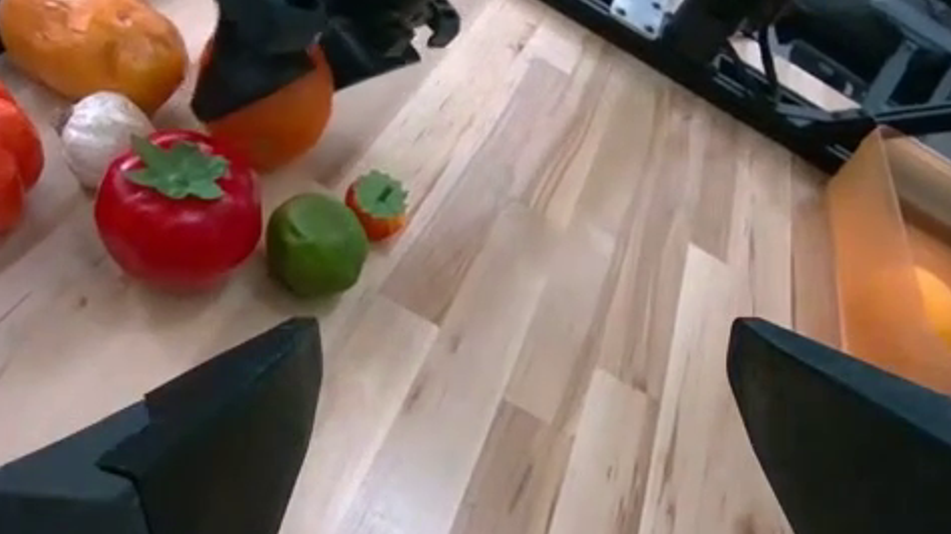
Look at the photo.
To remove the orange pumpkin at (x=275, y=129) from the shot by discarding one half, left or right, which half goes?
left
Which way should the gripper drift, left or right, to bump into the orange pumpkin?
left
